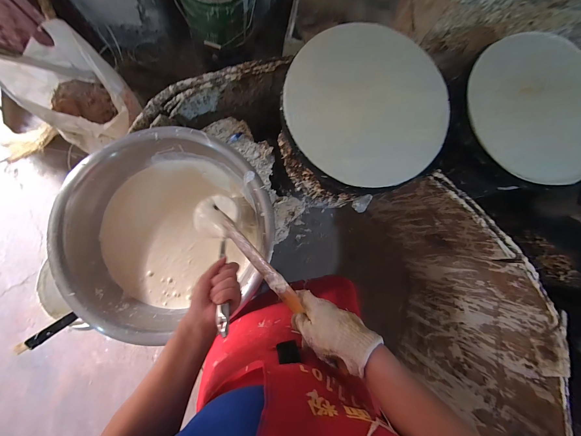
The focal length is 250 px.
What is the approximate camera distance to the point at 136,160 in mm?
671

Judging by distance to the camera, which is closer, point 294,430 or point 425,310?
point 294,430

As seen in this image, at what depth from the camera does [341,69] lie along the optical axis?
565 mm

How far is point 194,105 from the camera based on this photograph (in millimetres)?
800

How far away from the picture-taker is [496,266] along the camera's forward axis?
0.75 m

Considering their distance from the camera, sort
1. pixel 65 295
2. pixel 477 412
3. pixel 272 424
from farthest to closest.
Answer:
pixel 477 412 > pixel 65 295 > pixel 272 424

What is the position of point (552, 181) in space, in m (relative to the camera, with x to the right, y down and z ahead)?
(0.627, -0.087, 0.592)

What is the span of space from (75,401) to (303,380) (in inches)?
61.27

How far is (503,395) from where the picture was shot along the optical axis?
2.654ft

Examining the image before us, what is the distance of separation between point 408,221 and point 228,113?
87.3cm

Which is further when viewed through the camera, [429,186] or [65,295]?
[429,186]

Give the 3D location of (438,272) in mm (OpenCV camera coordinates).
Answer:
(656, 242, 1100)

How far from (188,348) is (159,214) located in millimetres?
452

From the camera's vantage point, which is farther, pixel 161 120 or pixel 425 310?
pixel 425 310

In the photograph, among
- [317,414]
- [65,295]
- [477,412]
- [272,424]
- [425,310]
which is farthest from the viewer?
[425,310]

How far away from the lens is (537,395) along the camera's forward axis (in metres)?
0.71

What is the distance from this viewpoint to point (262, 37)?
57.97 inches

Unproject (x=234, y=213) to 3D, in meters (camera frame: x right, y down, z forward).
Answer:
(-0.130, -0.009, 0.574)

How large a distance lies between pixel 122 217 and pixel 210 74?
1.552ft

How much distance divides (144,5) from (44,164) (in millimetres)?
957

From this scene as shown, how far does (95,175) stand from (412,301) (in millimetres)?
1448

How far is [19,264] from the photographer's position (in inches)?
50.33

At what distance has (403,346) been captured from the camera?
136.2cm
